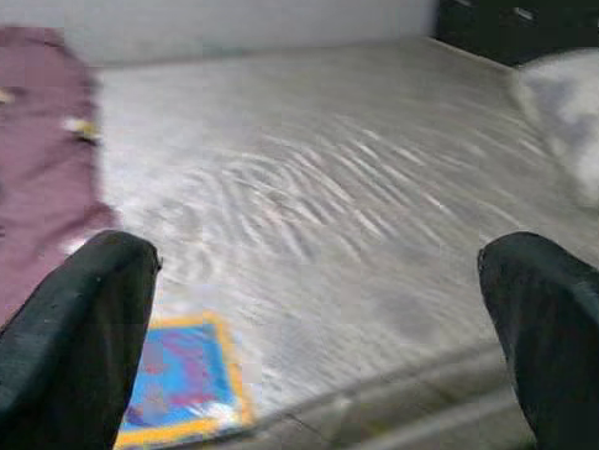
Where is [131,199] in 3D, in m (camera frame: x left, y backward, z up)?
(0.293, -0.869, 0.045)

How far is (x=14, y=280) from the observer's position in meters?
0.644

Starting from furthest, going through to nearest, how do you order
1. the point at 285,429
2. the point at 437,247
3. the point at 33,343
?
the point at 437,247 > the point at 285,429 > the point at 33,343

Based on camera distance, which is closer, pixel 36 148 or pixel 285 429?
pixel 285 429

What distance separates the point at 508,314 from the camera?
0.096 m

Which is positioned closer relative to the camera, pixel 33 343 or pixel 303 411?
pixel 33 343

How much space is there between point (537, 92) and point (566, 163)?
258mm

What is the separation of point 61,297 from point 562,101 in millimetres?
1191

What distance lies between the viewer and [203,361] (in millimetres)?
558

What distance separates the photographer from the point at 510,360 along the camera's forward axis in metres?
0.096

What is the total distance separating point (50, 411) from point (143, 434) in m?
0.461

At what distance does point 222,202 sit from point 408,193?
325 mm

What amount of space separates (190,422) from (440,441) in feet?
0.941

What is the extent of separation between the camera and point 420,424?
1.844 ft

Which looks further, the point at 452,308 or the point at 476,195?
the point at 476,195

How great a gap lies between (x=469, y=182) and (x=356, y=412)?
1.798ft

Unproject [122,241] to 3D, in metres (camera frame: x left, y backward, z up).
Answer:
(0.032, -0.089, -0.003)

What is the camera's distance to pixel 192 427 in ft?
1.591

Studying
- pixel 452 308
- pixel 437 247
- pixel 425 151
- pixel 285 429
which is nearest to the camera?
pixel 285 429

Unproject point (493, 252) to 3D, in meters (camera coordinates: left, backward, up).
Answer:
(-0.038, -0.102, -0.005)

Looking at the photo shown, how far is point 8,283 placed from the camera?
25.09 inches

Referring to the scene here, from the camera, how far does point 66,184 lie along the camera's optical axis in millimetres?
850

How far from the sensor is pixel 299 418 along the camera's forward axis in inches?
20.44
